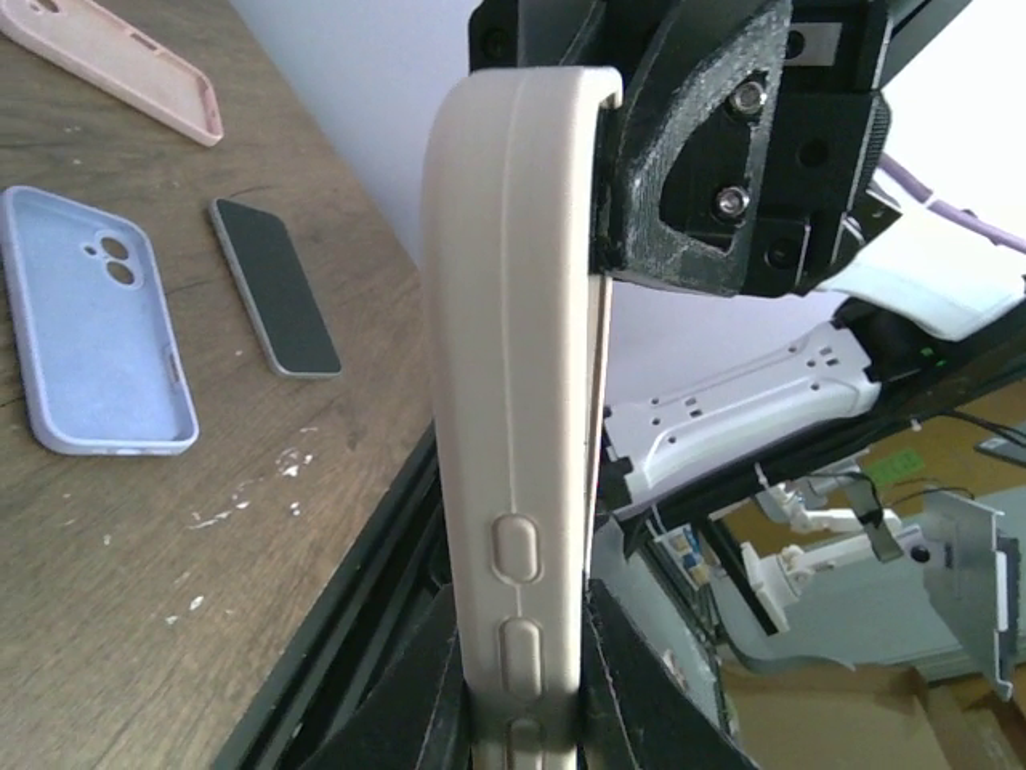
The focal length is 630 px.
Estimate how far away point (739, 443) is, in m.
0.474
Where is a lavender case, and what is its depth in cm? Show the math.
Pixel: (88, 321)
Endpoints: (15, 334), (167, 308)
Apparent size = √((167 - 15)² + (334 - 308)²) = 154 px
Real size ≈ 8.2 cm
Depth = focal length × real size / apparent size = 630 × 8.2 / 154 = 33.5 cm
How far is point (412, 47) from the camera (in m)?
0.691
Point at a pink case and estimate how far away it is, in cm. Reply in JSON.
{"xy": [130, 66], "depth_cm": 45.2}
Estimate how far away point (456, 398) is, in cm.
5.1
